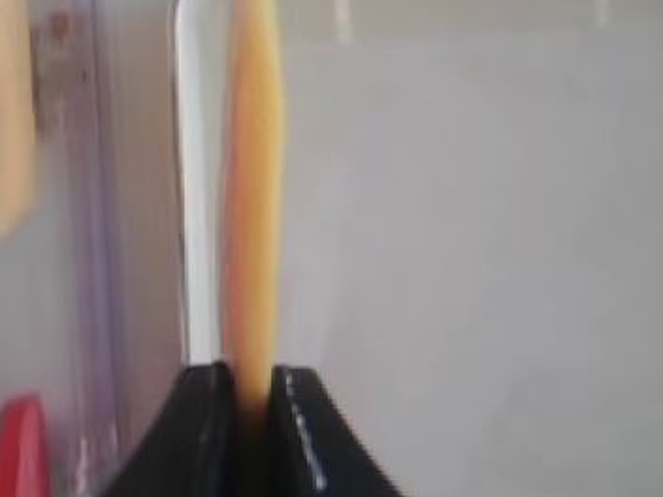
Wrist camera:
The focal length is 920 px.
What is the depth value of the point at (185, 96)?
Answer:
About 0.294 m.
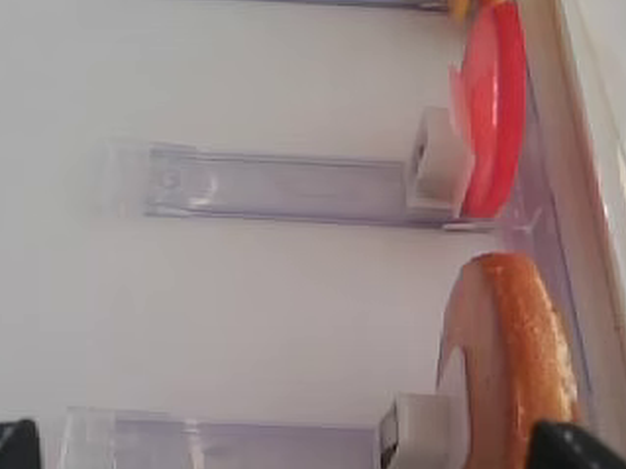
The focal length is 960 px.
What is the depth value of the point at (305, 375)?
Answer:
About 0.352 m.
